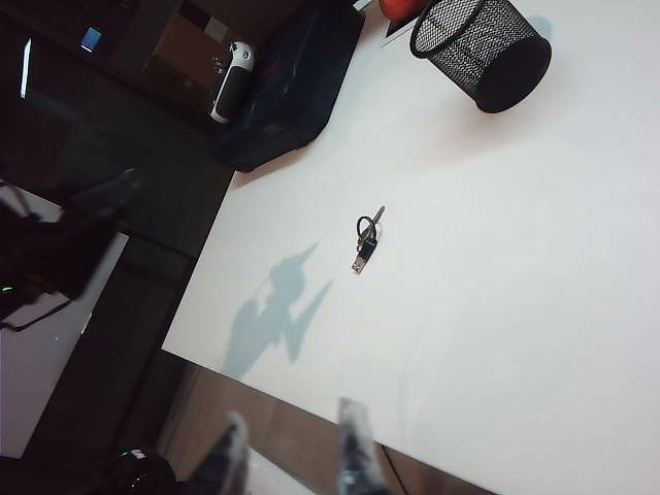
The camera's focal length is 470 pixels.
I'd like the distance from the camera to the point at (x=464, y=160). 18.6 in
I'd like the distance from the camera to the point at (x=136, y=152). 114.7 in
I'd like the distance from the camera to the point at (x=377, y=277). 19.9 in
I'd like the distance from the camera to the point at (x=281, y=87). 30.5 in
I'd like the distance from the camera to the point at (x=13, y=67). 102.2 in
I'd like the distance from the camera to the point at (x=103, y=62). 112.7 in
